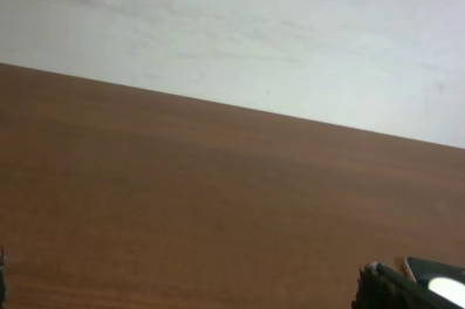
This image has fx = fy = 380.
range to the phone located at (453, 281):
353 millimeters
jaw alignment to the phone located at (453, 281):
right 250 millimeters, down 196 millimeters
